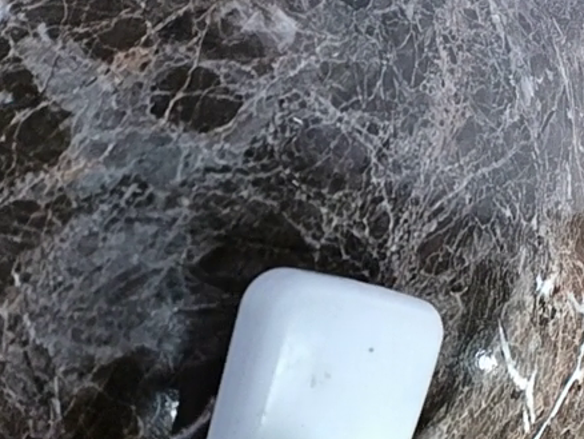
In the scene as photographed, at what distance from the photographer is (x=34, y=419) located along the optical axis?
0.076 m

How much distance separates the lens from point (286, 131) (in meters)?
0.104

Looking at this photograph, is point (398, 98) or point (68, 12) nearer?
point (68, 12)

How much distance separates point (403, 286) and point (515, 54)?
4.06 inches

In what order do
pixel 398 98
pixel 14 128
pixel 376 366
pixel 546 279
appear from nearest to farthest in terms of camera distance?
pixel 14 128
pixel 376 366
pixel 398 98
pixel 546 279

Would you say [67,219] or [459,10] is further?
[459,10]

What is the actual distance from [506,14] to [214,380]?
16.3 centimetres

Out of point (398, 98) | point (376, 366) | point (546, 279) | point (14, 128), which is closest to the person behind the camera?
point (14, 128)

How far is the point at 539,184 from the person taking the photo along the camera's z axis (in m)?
0.164

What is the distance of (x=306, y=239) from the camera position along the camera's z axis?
0.108m

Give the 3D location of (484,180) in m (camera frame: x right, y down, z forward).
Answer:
(0.064, -0.014, 0.144)

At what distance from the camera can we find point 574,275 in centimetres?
18.6

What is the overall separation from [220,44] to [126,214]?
42 mm

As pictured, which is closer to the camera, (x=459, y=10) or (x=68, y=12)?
(x=68, y=12)

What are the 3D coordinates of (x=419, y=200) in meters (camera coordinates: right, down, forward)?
(0.036, -0.006, 0.127)

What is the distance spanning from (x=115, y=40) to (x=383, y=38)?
7.2 centimetres

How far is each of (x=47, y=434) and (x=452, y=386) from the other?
0.405 ft

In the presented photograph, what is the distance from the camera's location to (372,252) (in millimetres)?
119

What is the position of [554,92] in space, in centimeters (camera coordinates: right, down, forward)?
(11.3, -5.6, 17.1)

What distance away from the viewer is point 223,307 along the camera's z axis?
0.098 metres

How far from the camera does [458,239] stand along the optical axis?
0.450 feet

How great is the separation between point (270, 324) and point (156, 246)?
28 millimetres

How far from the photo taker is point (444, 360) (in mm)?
138
